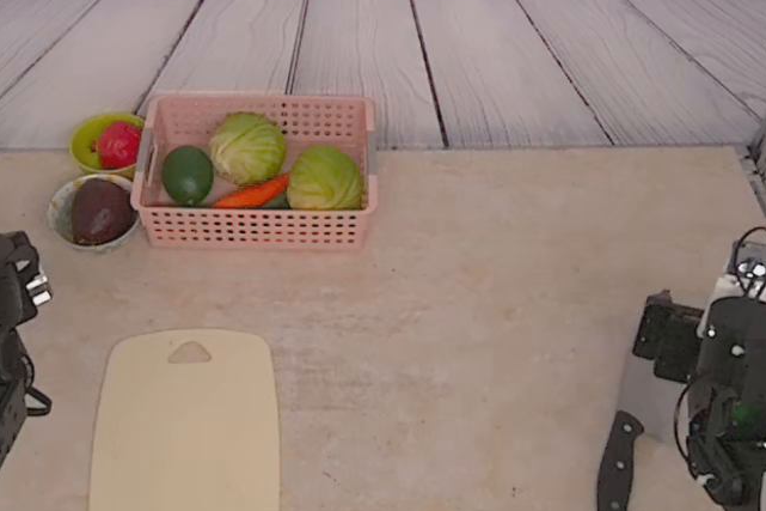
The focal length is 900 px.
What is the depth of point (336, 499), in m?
0.925
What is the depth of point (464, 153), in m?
1.251
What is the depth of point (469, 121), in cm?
123.6
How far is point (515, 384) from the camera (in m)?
1.002
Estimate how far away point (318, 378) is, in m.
1.008
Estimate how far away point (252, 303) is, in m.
1.081
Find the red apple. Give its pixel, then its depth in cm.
(118, 143), 116.5 cm
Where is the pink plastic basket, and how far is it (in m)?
(243, 172), 1.148 m
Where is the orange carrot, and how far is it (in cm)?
(256, 194), 117.4 cm
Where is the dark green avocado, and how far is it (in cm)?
(184, 171), 116.8 cm
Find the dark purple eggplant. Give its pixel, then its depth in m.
(103, 214), 1.082 m
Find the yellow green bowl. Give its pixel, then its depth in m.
(86, 147), 1.201 m
